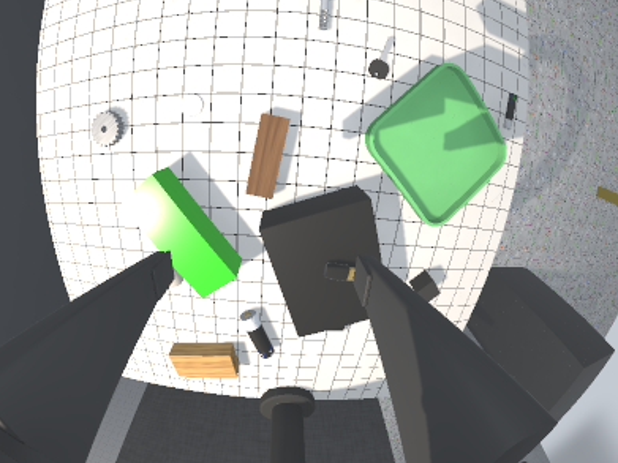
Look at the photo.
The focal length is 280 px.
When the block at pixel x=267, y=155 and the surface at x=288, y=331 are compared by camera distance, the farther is the surface at x=288, y=331.
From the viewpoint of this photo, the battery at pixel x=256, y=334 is 32 centimeters away.
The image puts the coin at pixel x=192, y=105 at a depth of 24 centimeters.
